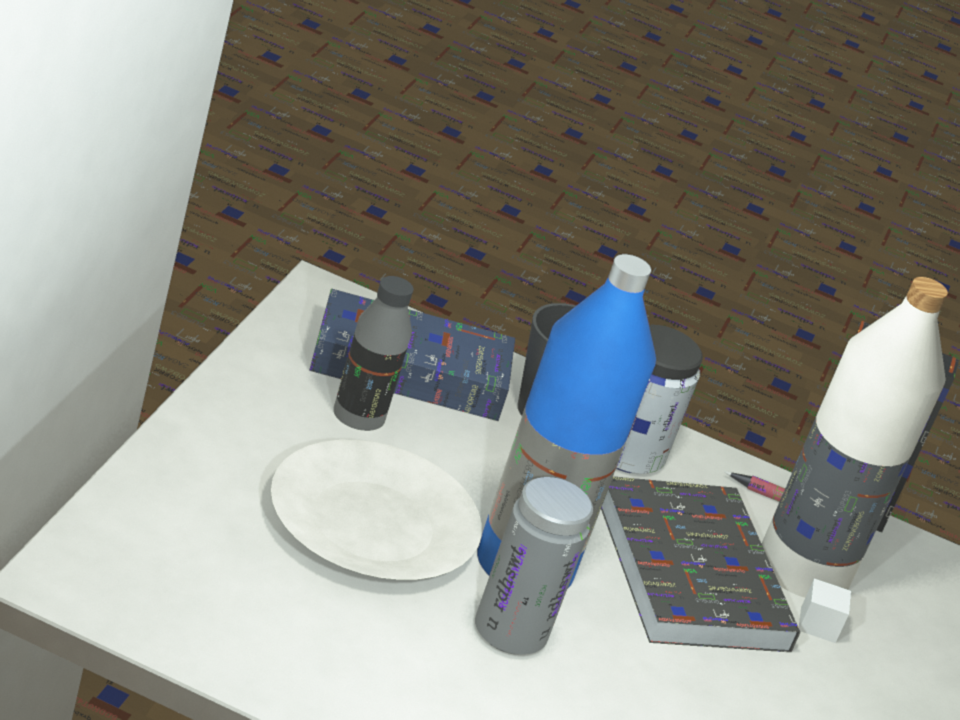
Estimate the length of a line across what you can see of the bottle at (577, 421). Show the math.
Real size ≈ 8.6 cm
Edge pixels: (526, 403), (626, 438)
Apparent size = √((626 − 526)² + (438 − 403)²) = 106 px
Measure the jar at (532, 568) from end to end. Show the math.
Real size ≈ 15.0 cm
Edge pixels: (502, 650), (565, 481)
Apparent size = √((565 − 502)² + (650 − 481)²) = 180 px
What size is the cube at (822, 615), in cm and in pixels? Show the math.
Real size ≈ 4.6 cm
Edge pixels: (816, 635), (833, 585)
Apparent size = √((833 − 816)² + (635 − 585)²) = 53 px
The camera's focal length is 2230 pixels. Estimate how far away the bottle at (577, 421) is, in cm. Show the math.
Distance = focal length × real size / apparent size = 2230 × 8.6 / 106 = 180.9 cm
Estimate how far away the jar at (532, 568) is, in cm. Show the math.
Distance = focal length × real size / apparent size = 2230 × 15.0 / 180 = 185.8 cm
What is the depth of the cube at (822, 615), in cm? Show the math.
Distance = focal length × real size / apparent size = 2230 × 4.6 / 53 = 193.5 cm
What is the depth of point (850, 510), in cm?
192.9
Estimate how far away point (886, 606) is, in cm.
200.6
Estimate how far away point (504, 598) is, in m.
1.784
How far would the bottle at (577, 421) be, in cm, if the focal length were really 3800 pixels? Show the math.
Distance = focal length × real size / apparent size = 3800 × 8.6 / 106 = 308.3 cm
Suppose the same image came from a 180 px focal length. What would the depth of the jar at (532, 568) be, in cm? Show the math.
Distance = focal length × real size / apparent size = 180 × 15.0 / 180 = 15.0 cm
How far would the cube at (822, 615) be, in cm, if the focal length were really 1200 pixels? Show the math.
Distance = focal length × real size / apparent size = 1200 × 4.6 / 53 = 104.2 cm
